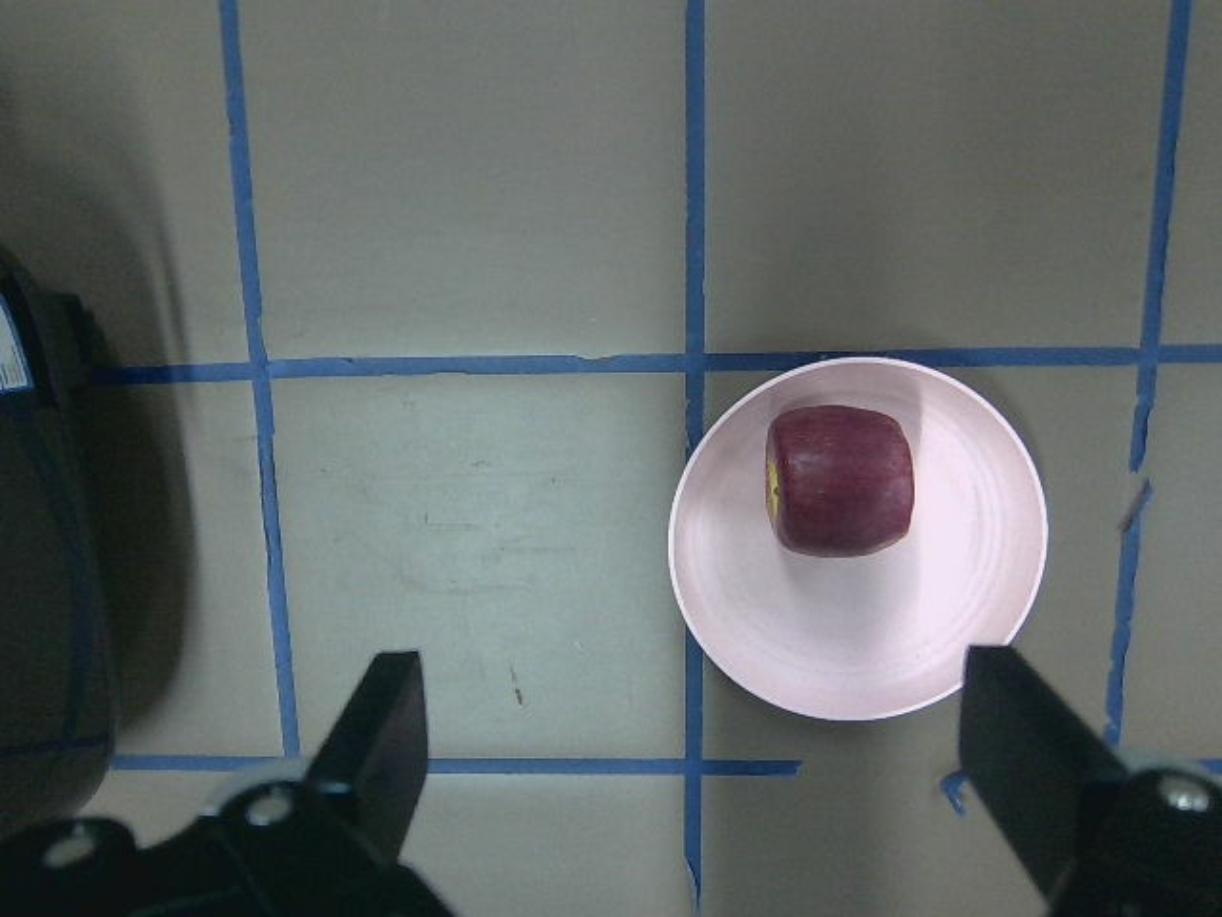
Where in 3D space is the dark red apple, relative to the camera? Use the camera axes x forward, y left, z up and give the answer in meters.
[0.412, -0.100, -0.017]

